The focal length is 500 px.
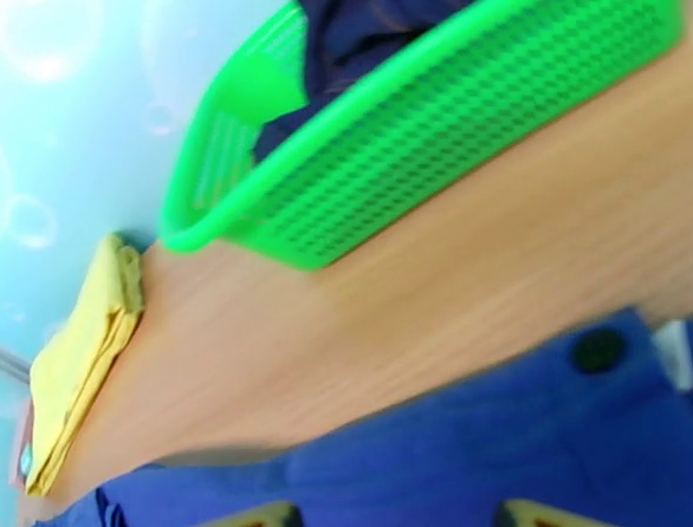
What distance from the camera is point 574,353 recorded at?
0.16m

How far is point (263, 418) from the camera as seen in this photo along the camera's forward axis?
29.1 cm

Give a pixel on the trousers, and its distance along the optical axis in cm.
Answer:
(483, 461), 16.7 cm

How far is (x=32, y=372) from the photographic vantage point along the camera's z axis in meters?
0.67

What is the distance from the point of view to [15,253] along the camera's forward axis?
0.65 meters

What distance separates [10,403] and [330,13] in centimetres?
92.9

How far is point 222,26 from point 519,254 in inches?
16.04

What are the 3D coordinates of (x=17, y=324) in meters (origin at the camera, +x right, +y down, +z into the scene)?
(-0.624, 0.106, 0.762)

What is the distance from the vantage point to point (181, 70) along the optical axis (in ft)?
1.64

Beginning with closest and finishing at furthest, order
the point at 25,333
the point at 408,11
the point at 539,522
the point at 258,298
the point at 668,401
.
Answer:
1. the point at 539,522
2. the point at 668,401
3. the point at 408,11
4. the point at 258,298
5. the point at 25,333

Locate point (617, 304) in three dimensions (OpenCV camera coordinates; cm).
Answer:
(10.9, 1.6, 18.0)

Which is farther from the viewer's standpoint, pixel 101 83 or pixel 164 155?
pixel 164 155

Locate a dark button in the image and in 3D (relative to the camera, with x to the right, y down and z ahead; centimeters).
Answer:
(600, 350), at (8.8, 3.0, 15.6)

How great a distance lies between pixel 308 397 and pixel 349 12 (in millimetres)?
278

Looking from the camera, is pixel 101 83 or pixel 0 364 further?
pixel 0 364

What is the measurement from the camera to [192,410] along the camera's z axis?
0.35m

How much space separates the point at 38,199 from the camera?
58.9 centimetres

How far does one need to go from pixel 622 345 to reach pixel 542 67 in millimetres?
138

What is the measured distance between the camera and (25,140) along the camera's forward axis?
523mm
